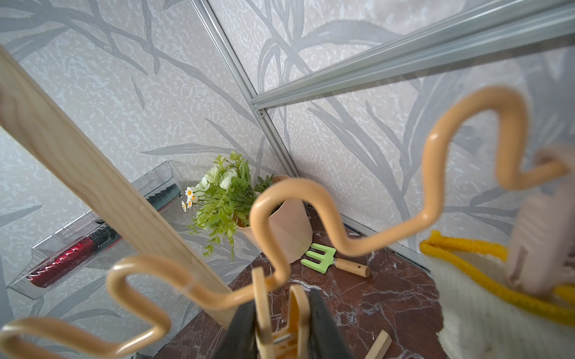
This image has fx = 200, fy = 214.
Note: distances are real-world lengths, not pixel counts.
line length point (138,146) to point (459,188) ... 68.4 cm.
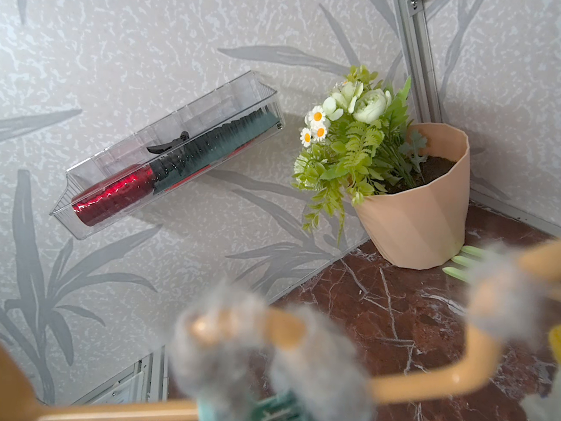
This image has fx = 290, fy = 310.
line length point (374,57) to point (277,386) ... 61.0 cm.
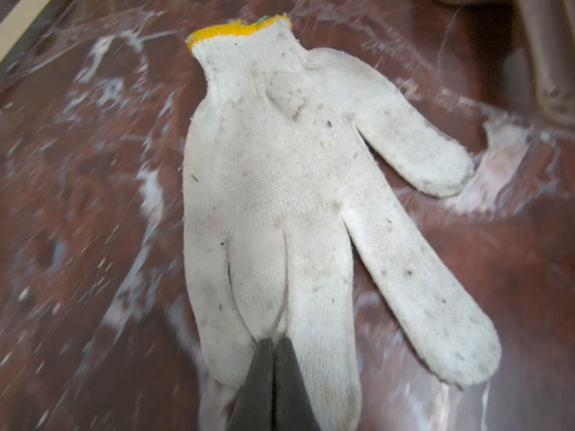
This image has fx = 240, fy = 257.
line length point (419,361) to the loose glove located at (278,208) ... 8.3 cm.
